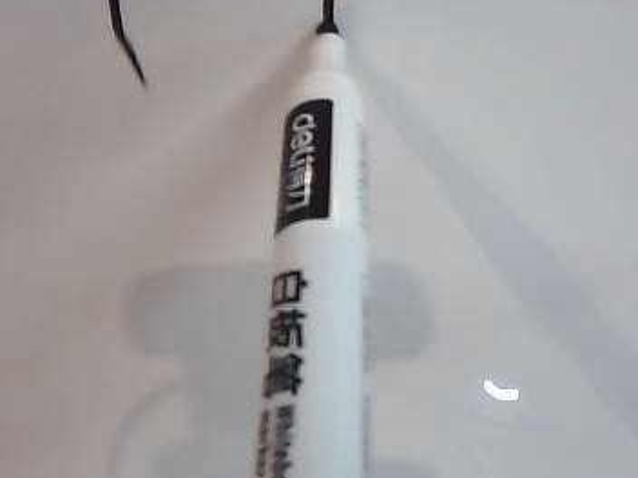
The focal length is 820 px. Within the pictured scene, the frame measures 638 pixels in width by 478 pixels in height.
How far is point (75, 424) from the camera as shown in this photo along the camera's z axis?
0.34 m

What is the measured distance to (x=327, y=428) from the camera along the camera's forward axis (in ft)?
0.37

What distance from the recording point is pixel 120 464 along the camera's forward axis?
13.35 inches

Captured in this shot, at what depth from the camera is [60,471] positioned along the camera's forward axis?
0.35 metres

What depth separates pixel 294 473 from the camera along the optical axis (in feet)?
0.35
